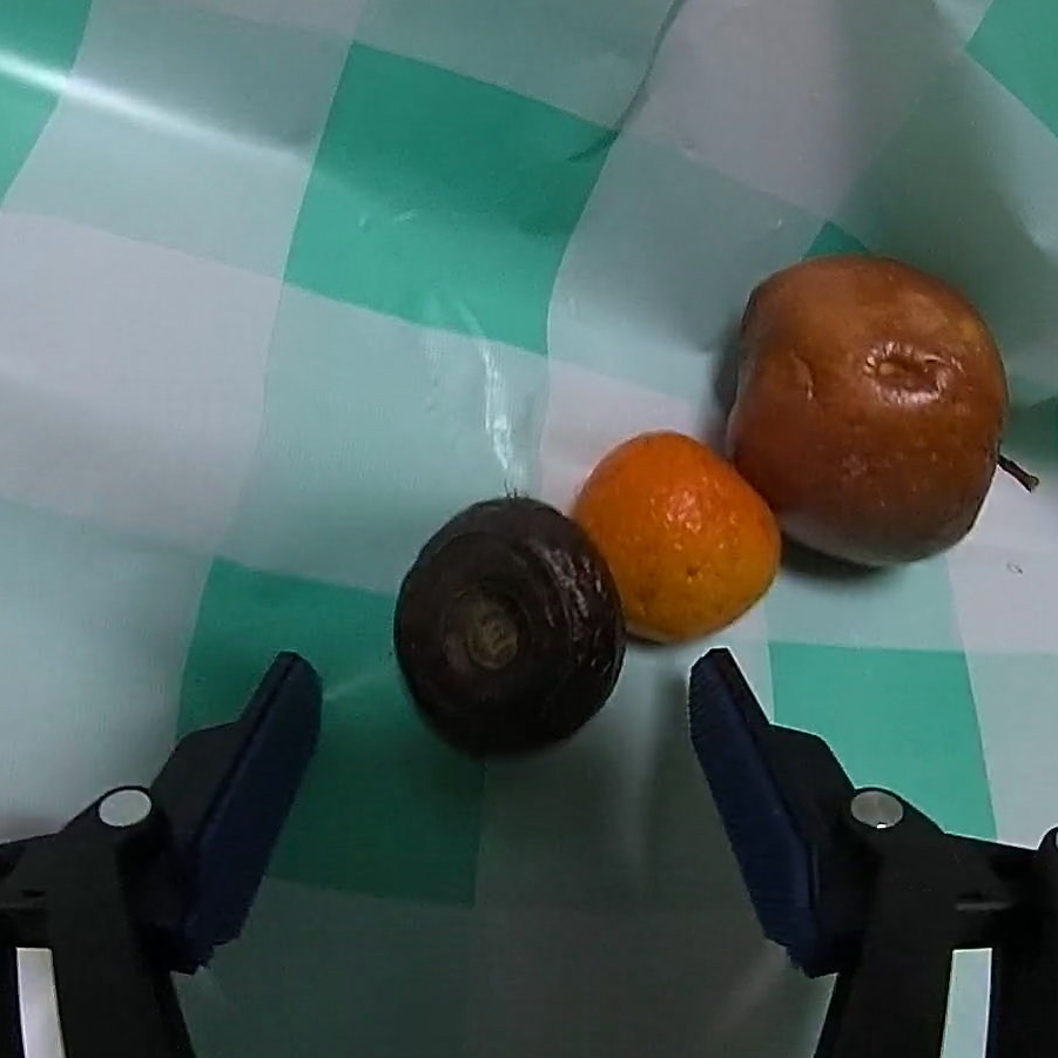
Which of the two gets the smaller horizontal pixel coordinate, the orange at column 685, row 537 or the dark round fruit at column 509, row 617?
the dark round fruit

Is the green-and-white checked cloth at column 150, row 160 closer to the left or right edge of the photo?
left

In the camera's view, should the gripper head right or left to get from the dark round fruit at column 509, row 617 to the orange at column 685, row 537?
right

